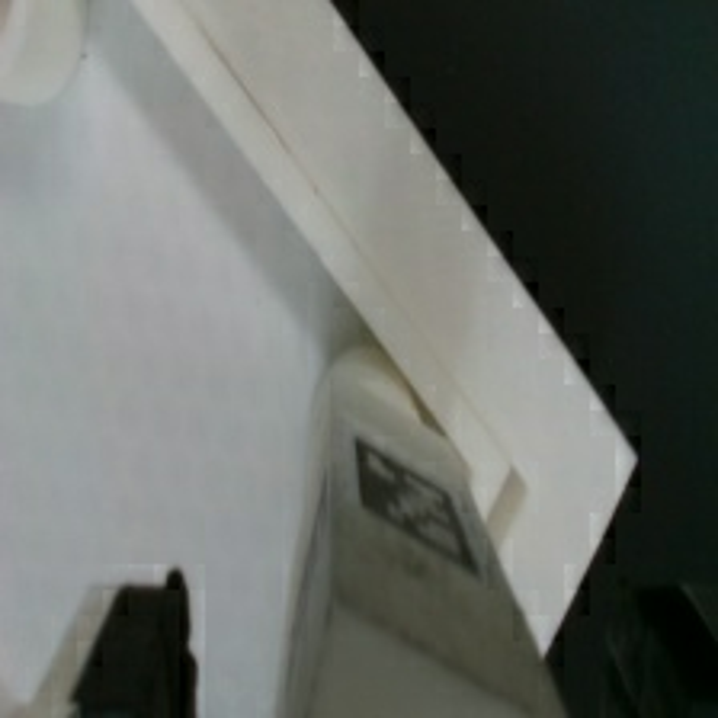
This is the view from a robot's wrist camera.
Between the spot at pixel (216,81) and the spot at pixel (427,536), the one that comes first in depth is the spot at pixel (427,536).
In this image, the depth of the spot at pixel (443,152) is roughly 5.6 inches.
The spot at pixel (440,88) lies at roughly 5.5 inches from the camera.
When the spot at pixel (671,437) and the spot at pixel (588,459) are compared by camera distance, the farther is the spot at pixel (671,437).
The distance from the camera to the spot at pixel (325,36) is 4.3 inches.
